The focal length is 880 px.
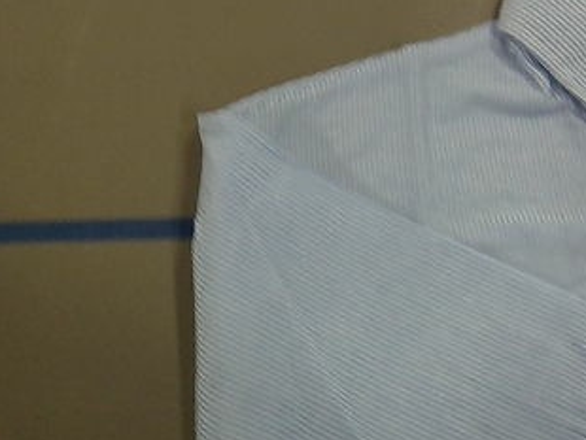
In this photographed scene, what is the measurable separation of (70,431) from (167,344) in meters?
0.055

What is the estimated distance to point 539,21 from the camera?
0.436m

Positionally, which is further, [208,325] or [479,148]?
[479,148]

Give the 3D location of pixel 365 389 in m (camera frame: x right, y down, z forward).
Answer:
(0.031, 0.072, 0.376)

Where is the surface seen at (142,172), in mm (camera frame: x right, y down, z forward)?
(-70, -22, 407)

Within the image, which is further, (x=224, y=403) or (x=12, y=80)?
(x=12, y=80)

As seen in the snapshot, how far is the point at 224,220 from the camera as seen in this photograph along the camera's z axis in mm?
394

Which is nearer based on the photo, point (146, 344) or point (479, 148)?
point (146, 344)

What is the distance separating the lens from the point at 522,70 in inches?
16.83

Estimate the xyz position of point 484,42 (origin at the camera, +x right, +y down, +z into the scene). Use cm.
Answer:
(9.2, -8.6, 43.1)

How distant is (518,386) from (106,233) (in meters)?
0.193

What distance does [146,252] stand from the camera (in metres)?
0.395

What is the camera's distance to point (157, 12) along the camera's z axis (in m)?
0.431

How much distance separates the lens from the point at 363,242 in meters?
0.394

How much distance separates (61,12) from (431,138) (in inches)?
7.50

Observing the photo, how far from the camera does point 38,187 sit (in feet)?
1.321

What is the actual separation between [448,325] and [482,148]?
0.086 meters

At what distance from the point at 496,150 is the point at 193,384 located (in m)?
0.175

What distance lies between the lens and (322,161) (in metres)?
0.405

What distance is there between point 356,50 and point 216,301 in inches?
5.58

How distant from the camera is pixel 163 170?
408 millimetres
